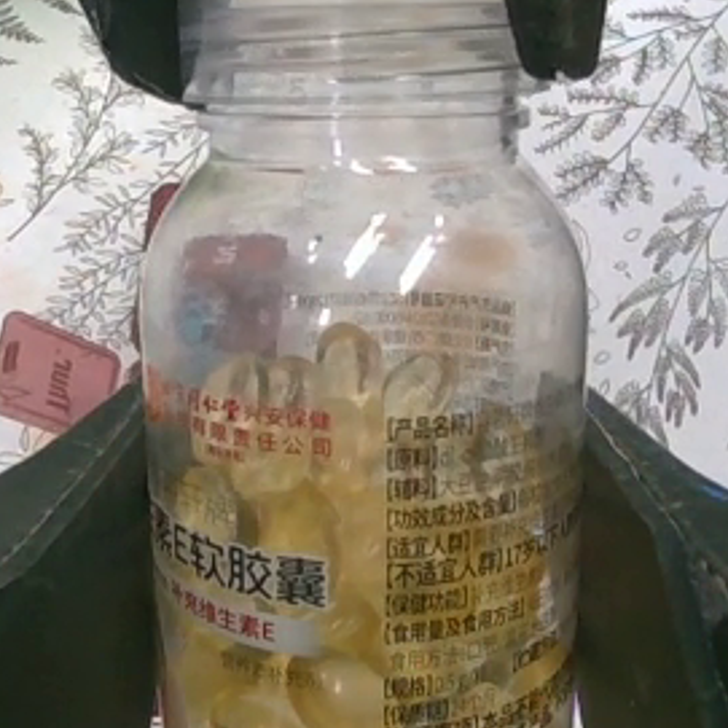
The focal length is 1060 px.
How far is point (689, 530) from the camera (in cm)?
9.0
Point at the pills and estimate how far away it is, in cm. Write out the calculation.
Pixel: (347, 723)
Endpoints: (165, 608), (570, 608)
Size in pixels = 570 − 165 = 405 px
True size ≈ 4.3 cm
Depth = focal length × true size / size in pixels = 1060 × 4.3 / 405 = 11.3 cm
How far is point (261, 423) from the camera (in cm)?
10.1
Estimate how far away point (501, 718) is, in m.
0.107
